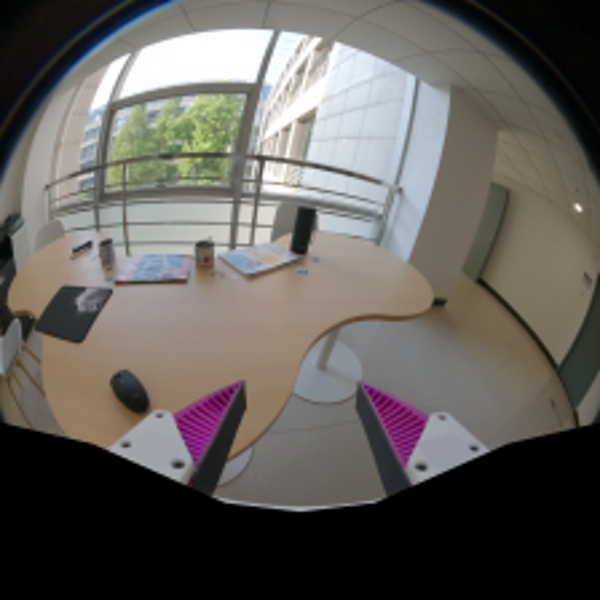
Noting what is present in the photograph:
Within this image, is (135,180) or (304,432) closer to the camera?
(304,432)

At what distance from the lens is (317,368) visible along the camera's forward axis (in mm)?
1446

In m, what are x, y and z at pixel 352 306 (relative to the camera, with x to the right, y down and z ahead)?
(0.169, 0.024, 0.752)

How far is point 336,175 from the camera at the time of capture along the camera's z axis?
2.04 m

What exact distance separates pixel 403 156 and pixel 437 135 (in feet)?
1.74

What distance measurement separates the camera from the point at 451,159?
1488mm

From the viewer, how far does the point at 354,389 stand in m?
1.36

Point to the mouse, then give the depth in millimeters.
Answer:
(129, 392), 309 millimeters

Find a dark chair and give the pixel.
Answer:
(9,255)

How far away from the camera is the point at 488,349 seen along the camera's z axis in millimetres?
1954

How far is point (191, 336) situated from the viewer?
511 mm

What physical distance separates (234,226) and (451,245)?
219.9 centimetres

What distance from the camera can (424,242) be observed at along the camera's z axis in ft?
6.47

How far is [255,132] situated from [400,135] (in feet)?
4.93

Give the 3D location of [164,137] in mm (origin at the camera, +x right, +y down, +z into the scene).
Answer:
(-1206, -1433, 1418)

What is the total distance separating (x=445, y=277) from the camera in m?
2.29

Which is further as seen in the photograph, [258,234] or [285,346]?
[258,234]

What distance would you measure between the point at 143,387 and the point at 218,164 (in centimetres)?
196.1

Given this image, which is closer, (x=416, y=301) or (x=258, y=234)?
(x=416, y=301)
